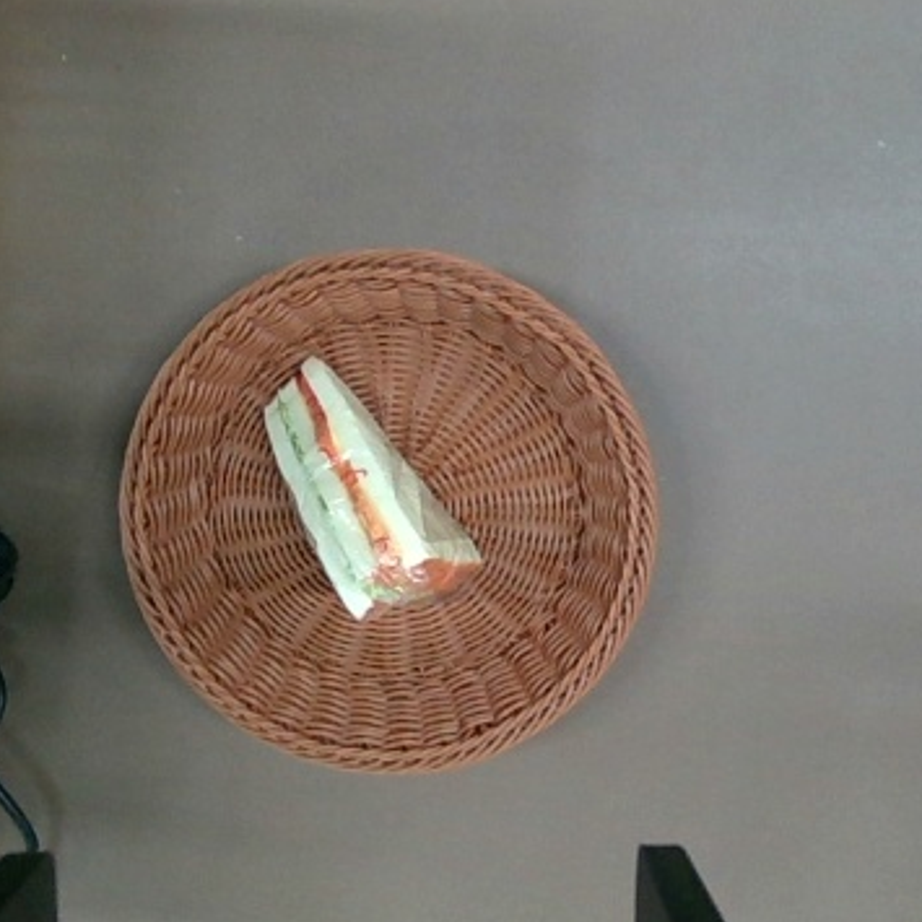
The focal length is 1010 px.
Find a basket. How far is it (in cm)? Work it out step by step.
Location: (502, 406)
Opposite edges: (120, 511), (655, 511)
Size in the image = 655 - 120 = 535 px
Physical size ~ 29.3 cm
Distance = focal length * physical size / size in the image = 1010 * 29.3 / 535 = 55.3 cm
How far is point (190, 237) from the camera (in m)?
0.580
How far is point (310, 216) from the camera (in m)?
0.579
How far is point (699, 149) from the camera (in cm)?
57.5
